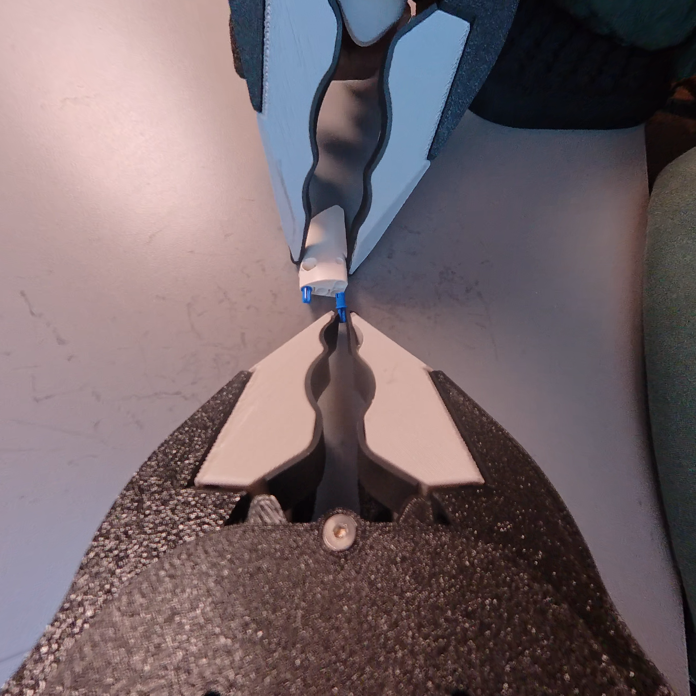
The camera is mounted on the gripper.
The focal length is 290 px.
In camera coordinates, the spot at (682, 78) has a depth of 22 centimetres.
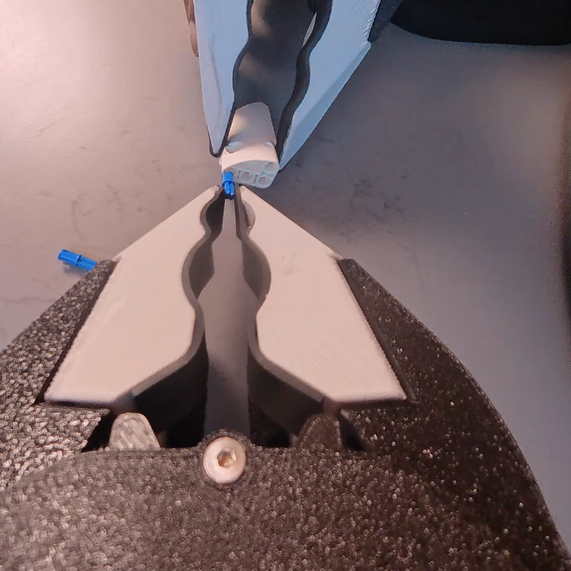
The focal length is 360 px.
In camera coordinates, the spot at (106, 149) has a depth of 16 centimetres.
